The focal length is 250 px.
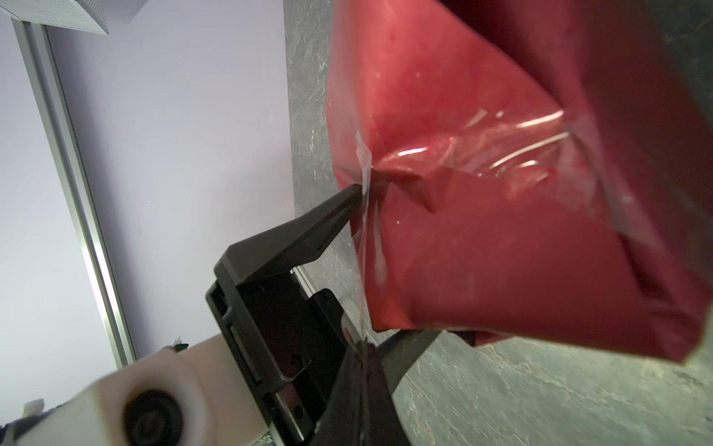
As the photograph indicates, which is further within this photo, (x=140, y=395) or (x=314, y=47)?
(x=314, y=47)

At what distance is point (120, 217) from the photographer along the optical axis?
1.651 feet

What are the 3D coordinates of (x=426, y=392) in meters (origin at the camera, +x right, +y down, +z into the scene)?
(0.064, 0.160, 0.240)

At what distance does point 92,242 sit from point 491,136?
2.253ft

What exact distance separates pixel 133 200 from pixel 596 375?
2.285 ft

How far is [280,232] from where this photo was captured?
132mm

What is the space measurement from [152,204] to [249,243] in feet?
1.78

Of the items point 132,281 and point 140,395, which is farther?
point 132,281

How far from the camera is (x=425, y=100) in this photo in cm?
6.8

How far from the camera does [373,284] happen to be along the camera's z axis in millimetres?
134

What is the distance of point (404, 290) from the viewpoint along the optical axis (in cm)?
10.9

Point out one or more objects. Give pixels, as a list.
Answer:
- clear tape strip (365, 231)
- paper (501, 239)

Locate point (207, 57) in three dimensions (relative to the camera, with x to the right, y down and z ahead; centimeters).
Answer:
(-30.6, -29.4, 49.9)

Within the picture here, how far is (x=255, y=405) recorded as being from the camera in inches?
4.92

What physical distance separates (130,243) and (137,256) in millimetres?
31

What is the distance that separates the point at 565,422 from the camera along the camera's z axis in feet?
0.45

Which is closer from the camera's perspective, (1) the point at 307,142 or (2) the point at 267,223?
(1) the point at 307,142

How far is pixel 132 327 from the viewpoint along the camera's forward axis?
0.56 metres
